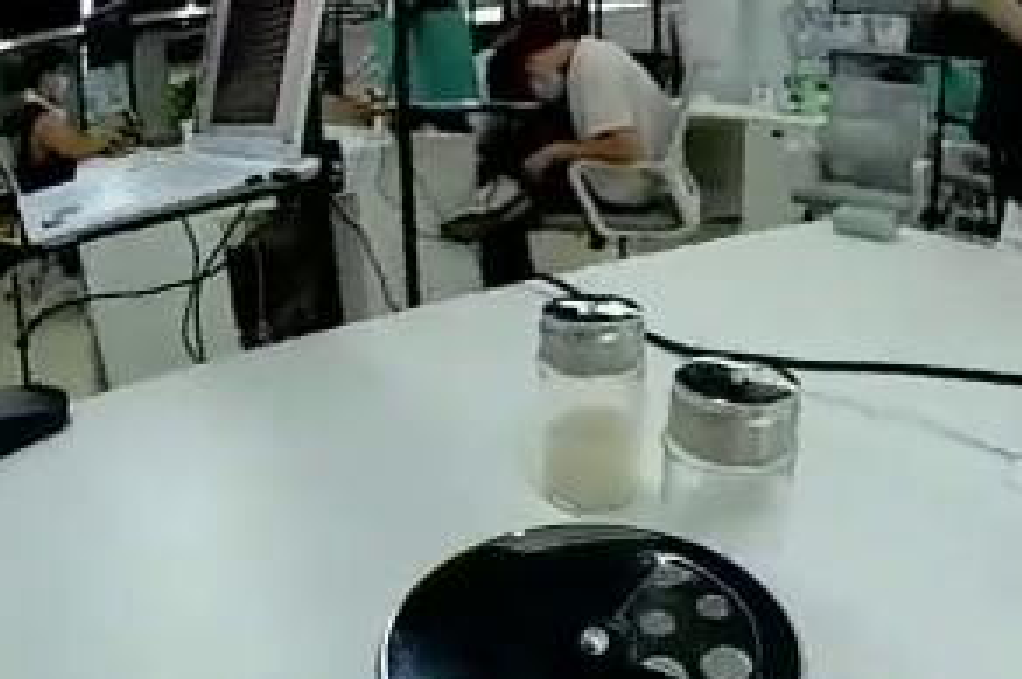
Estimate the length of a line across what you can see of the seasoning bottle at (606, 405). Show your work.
Physical size ~ 4.3 cm
Endpoints: (541, 404), (643, 407)
Size in the image = sqrt((643 - 541)**2 + (407 - 404)**2) = 102 px
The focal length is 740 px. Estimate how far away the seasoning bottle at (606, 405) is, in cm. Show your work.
Depth = focal length * physical size / size in the image = 740 * 4.3 / 102 = 31.2 cm
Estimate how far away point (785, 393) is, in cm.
22.7
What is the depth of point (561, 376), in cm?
30.3
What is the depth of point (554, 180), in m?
2.163
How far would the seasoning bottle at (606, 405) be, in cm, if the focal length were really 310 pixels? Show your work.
Depth = focal length * physical size / size in the image = 310 * 4.3 / 102 = 13.1 cm
